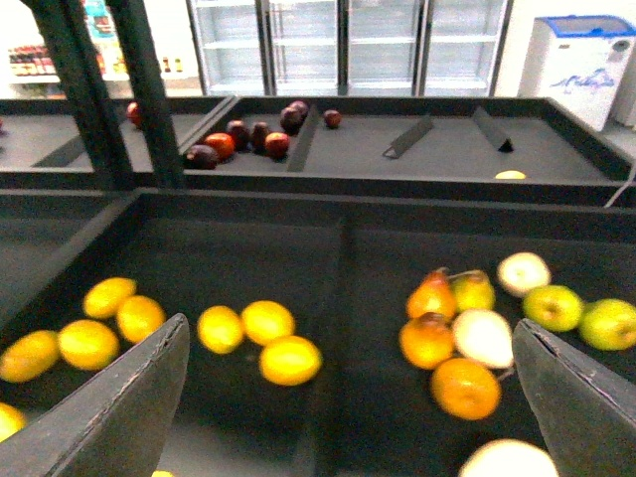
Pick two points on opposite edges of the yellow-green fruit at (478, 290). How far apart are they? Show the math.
Real size ≈ 6.4 cm
Opposite edges: (454, 292), (493, 289)
Apparent size = √((493 - 454)² + (292 - 289)²) = 39 px
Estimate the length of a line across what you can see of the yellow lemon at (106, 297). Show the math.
Real size ≈ 8.5 cm
Opposite edges: (89, 316), (124, 278)
Apparent size = √((124 - 89)² + (316 - 278)²) = 52 px
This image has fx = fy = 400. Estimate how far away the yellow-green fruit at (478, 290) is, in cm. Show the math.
Distance = focal length · real size / apparent size = 400 · 6.4 / 39 = 65.6 cm
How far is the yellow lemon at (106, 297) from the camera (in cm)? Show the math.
Distance = focal length · real size / apparent size = 400 · 8.5 / 52 = 65.4 cm
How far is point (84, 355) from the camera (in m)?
0.56
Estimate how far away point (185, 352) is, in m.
0.10
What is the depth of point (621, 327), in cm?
54.7
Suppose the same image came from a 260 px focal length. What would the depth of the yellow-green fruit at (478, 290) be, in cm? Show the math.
Distance = focal length · real size / apparent size = 260 · 6.4 / 39 = 42.7 cm
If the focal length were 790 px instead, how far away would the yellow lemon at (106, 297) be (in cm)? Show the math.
Distance = focal length · real size / apparent size = 790 · 8.5 / 52 = 129.1 cm
